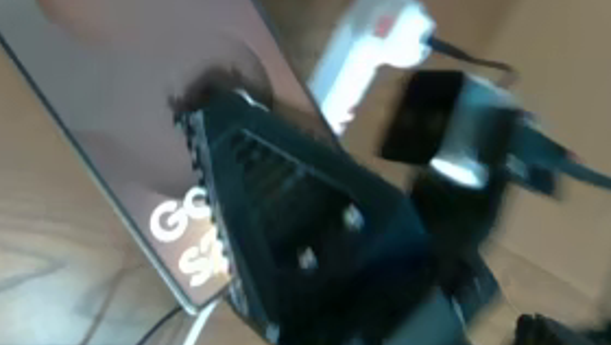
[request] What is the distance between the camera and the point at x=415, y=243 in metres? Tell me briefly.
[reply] Somewhere near 0.245 m.
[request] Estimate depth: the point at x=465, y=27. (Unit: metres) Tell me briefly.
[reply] I'd estimate 0.868 m.
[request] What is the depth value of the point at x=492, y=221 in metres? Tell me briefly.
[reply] I'd say 0.275 m.
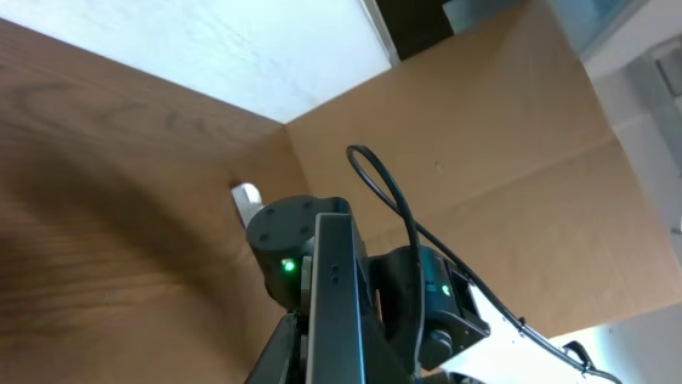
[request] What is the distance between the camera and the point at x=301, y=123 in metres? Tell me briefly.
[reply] Somewhere near 1.185 m.
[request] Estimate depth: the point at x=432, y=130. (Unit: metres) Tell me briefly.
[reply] I'd estimate 1.069 m.
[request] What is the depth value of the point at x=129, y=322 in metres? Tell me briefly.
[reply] I'd say 0.432 m.
